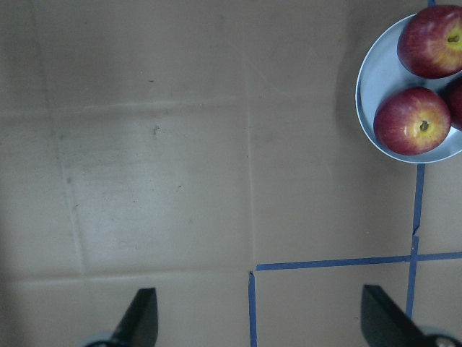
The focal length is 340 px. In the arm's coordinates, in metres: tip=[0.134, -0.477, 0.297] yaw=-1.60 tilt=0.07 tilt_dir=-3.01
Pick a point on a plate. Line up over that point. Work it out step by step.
Plate: pixel (382, 76)
Going straight down, the gripper lands at: (240, 180)
Error right in the image ≈ 0.181 m
Error up in the image ≈ 0.129 m
Image right, in the arm's axes = (cos(yaw), sin(yaw)) = (cos(-1.60), sin(-1.60)) = (-0.029, -1.000)
Image up, in the arm's axes = (-sin(yaw), cos(yaw)) = (1.000, -0.029)
Move = error right · image right + error up · image up = 0.181 · (-0.029, -1.000) + 0.129 · (1.000, -0.029) = (0.124, -0.185) m
New position = tip + move = (0.134, -0.477) + (0.124, -0.185) = (0.258, -0.662) m
Distance to move = √(0.124² + (-0.185)²) = 0.223 m
Lined up before moving (within 0.02 m)? 0.223 ≥ 0.02, so no
